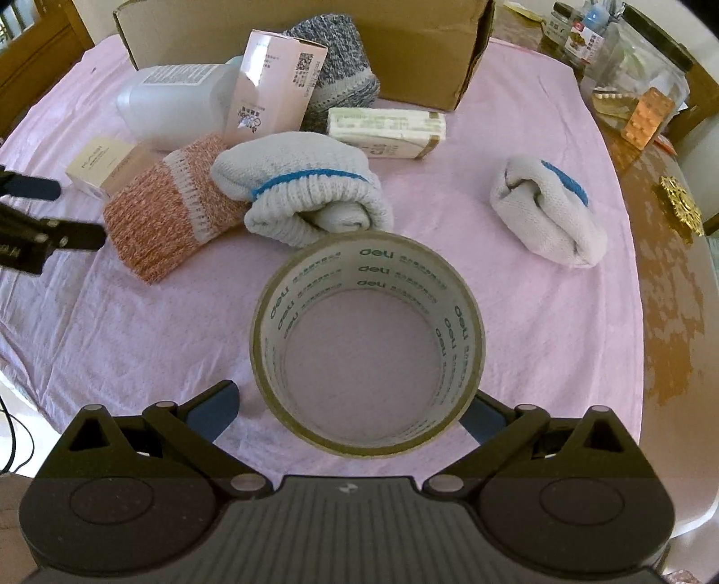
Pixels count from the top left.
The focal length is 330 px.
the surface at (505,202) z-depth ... 15.7 cm
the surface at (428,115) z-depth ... 14.6 cm
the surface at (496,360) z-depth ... 14.2 cm
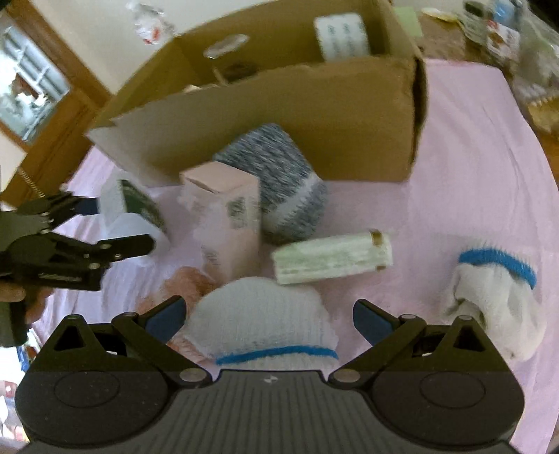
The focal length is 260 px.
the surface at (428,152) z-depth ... 15.9 cm
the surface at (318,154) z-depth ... 15.5 cm
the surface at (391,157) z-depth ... 14.3 cm
